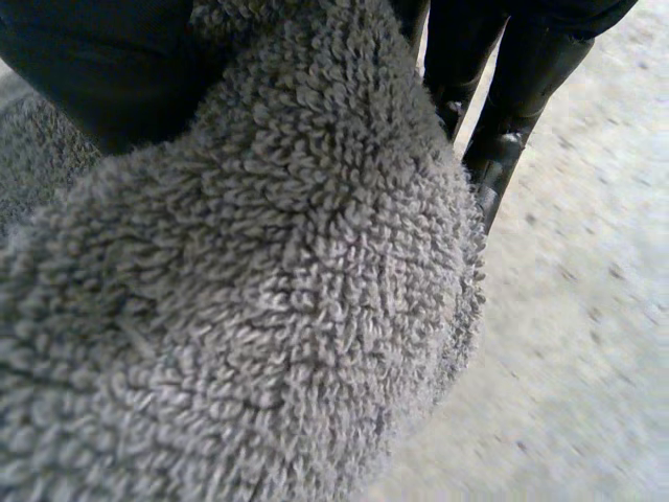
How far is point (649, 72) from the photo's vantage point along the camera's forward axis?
1.722ft

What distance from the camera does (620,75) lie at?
1.723 feet

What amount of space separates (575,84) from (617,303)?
0.926ft

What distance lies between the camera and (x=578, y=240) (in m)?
0.470

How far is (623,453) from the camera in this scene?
0.410 metres

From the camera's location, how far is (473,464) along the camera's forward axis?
16.14 inches

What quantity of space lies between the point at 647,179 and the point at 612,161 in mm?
45

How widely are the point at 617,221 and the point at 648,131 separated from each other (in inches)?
5.16

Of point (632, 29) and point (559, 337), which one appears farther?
point (632, 29)

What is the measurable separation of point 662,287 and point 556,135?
0.210m

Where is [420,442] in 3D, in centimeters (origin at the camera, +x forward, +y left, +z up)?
(41.6, -9.1, -19.8)

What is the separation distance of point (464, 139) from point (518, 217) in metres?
0.116

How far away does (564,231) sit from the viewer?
1.550 ft

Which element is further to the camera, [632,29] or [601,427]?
[632,29]

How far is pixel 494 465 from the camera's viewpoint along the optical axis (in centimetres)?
40.9

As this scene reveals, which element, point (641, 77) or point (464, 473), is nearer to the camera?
point (464, 473)

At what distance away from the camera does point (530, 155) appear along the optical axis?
1.637 ft

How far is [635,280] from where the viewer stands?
45.6 centimetres

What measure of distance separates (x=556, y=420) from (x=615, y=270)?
0.593 feet

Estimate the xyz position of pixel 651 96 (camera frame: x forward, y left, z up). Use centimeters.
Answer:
(51.6, -40.6, 19.1)

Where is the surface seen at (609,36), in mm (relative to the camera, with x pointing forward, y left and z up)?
(542, -371, 281)
